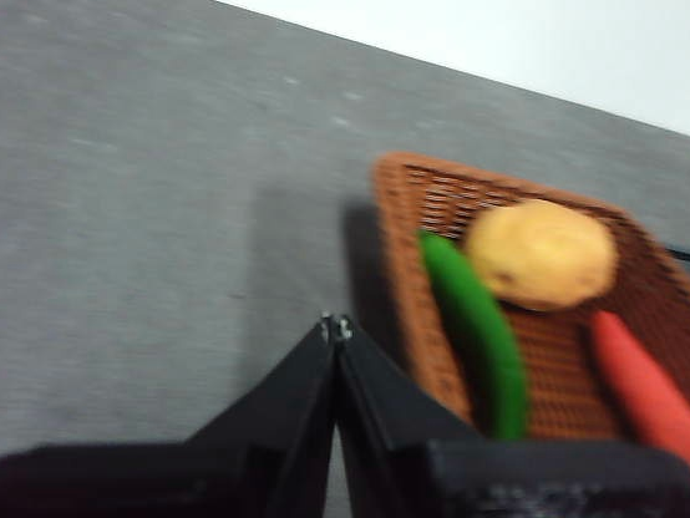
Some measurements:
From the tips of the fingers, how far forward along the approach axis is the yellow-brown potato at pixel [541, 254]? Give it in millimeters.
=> 176 mm from the fingertips.
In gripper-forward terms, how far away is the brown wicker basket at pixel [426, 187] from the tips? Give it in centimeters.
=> The brown wicker basket at pixel [426, 187] is 24.2 cm ahead.
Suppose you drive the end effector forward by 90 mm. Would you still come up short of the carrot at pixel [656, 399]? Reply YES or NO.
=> YES
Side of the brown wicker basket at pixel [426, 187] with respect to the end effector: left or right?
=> Pretty sure it's right.
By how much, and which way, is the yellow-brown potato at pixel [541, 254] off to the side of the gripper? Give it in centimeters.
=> Something like 11.5 cm to the right.
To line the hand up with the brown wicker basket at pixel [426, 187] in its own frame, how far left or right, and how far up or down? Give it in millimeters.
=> To center the brown wicker basket at pixel [426, 187] on the tool axis, the gripper moves 60 mm to the right and 39 mm down.
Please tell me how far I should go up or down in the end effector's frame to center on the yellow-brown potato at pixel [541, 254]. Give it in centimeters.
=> The TCP, moving up or down in the gripper frame to center on the yellow-brown potato at pixel [541, 254], needs to go 5.8 cm down.
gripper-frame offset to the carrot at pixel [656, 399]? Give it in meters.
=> In the end effector's frame, the offset from the fingertips to the carrot at pixel [656, 399] is 0.158 m to the right, 0.109 m down and 0.117 m forward.
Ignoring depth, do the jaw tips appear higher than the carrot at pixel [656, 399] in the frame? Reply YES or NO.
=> YES.
